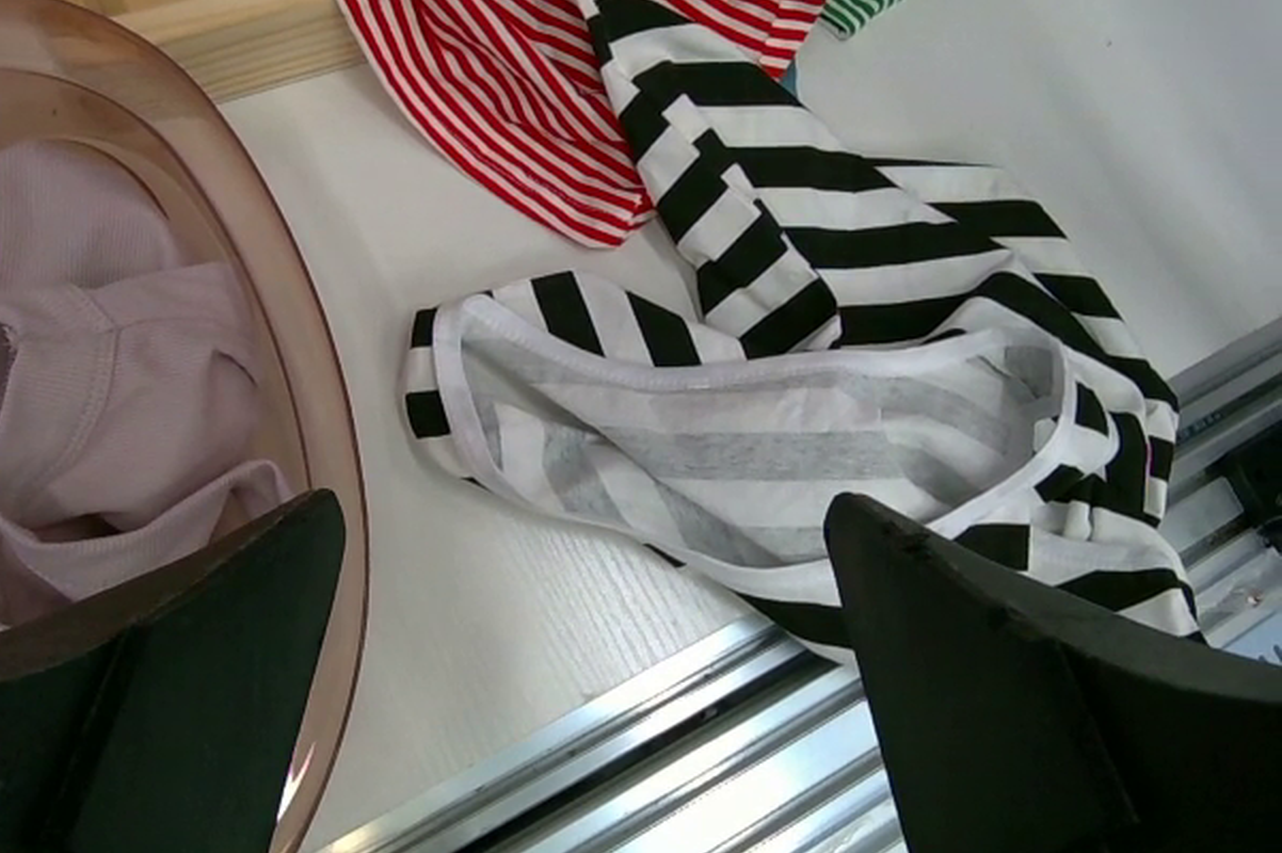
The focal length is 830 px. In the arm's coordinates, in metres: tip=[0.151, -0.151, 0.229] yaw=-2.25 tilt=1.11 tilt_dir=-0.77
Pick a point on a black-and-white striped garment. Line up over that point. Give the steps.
Black-and-white striped garment: pixel (1033, 448)
Spot straight below the gripper: (506, 569)
Error right in the picture: about 0.208 m
Error up in the picture: about 0.048 m
Picture right, in the arm's axes = (cos(yaw), sin(yaw)) = (cos(-2.25), sin(-2.25)) = (-0.628, -0.778)
Picture up, in the arm's axes = (-sin(yaw), cos(yaw)) = (0.778, -0.628)
Move = error right * picture right + error up * picture up = 0.208 * (-0.628, -0.778) + 0.048 * (0.778, -0.628) = (-0.093, -0.192) m
Goal = tip + move = (0.151, -0.151) + (-0.093, -0.192) = (0.058, -0.343) m
Distance to move = sqrt((-0.093)^2 + (-0.192)^2) = 0.213 m
Already lined up (within 0.02 m)? 0.213 >= 0.02, so no
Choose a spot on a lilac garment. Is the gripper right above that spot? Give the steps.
Lilac garment: pixel (90, 399)
Spot straight below the gripper: (506, 569)
Error right in the picture: about -0.131 m
Error up in the picture: about 0.041 m
Picture right, in the arm's axes = (cos(yaw), sin(yaw)) = (cos(-2.25), sin(-2.25)) = (-0.628, -0.778)
Picture up, in the arm's axes = (-sin(yaw), cos(yaw)) = (0.778, -0.628)
Move = error right * picture right + error up * picture up = -0.131 * (-0.628, -0.778) + 0.041 * (0.778, -0.628) = (0.114, 0.076) m
Goal = tip + move = (0.151, -0.151) + (0.114, 0.076) = (0.265, -0.075) m
Distance to move = sqrt(0.114^2 + 0.076^2) = 0.137 m
Lined up (within 0.02 m)? 0.137 >= 0.02, so no
